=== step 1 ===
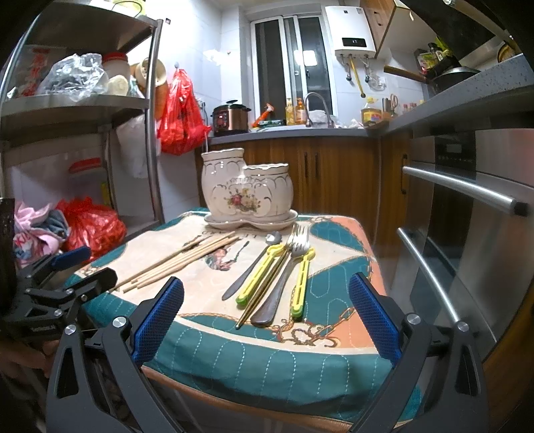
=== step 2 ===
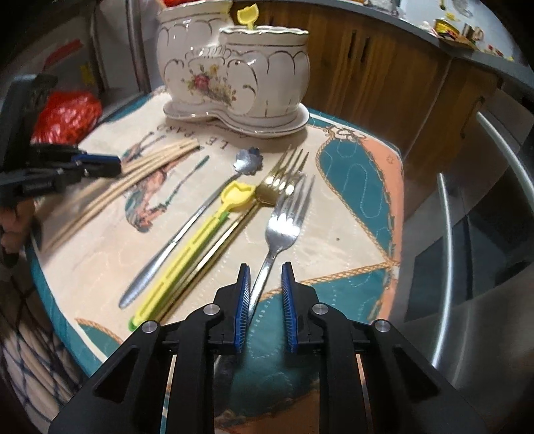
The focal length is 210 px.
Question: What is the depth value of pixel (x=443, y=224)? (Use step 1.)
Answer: Around 363 mm.

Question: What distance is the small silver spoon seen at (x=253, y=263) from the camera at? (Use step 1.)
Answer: Roughly 272 mm.

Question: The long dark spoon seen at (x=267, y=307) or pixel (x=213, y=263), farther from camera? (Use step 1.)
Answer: Looks like pixel (x=213, y=263).

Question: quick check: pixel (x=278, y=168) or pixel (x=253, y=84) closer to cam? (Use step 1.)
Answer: That's pixel (x=278, y=168).

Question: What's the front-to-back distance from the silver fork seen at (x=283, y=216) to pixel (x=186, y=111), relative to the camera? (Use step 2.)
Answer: That's about 49 mm.

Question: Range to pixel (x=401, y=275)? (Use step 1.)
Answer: Estimated at 635 mm.

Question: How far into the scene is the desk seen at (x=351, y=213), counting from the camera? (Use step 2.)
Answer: It's 161 mm away.

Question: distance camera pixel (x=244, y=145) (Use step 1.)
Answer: 1249 mm from the camera.

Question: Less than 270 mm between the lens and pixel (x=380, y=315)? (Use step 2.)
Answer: yes

